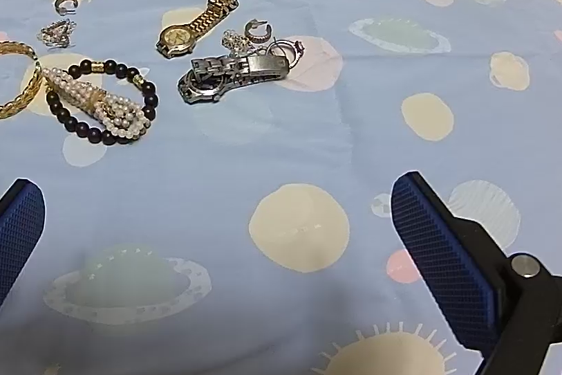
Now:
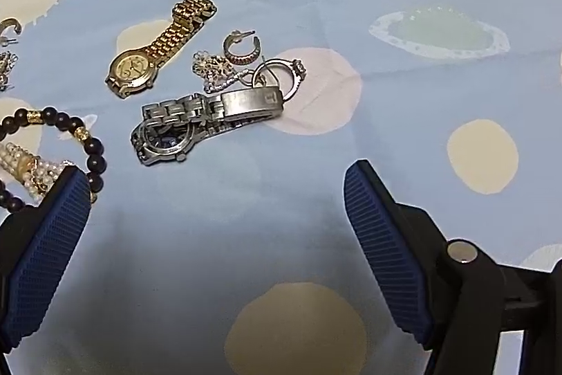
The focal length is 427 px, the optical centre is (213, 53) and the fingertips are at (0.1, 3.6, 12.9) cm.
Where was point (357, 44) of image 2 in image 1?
[339, 37]
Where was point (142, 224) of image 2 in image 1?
[185, 144]
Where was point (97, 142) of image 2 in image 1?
[152, 85]
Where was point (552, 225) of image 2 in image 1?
[480, 167]
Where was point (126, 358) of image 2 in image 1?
[172, 239]
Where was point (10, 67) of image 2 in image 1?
[69, 31]
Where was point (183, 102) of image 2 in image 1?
[221, 59]
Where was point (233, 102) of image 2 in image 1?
[255, 63]
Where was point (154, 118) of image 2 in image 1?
[200, 68]
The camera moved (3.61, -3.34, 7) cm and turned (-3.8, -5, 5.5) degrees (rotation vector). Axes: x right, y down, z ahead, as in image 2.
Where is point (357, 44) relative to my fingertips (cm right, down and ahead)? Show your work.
Match in image 1: (339, 37)
Lens distortion: small
With the camera's turn undone = (339, 37) rotated by (3.8, 5, -5.5) degrees = (378, -7)
Disparity in y = -7 - 44 = -51 px
Pixels from centre = -7 - 53 = -60 px
Depth = (focal length · move down - pixels from centre · move ahead) / disparity = (427 · (-3.34) - (-60) · 7) / (-51) = (-1426.18 - (-420)) / (-51) = -1006.18 / (-51) = 19.7 cm
Right of the camera ≈ 6.9 cm
Down from the camera ≈ -0.4 cm
Offset = (right, down, depth) - fingertips = (6.9, -0.4, 19.7) - (0.1, 3.6, 12.9) = (6.8, -4.0, 6.8) cm
Would the fingertips close on that exact spot? no
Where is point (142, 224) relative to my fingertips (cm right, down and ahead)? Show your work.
Match in image 1: (185, 144)
Lens distortion: too large to triangulate
Depth by eye ≈ 15.4 cm
Right of the camera ≈ -2.8 cm
Down from the camera ≈ 6.6 cm
Offset = (right, down, depth) - fingertips = (-2.8, 6.6, 15.4) - (0.1, 3.6, 12.9) = (-2.9, 3.0, 2.5) cm
Would the fingertips close on that exact spot? no
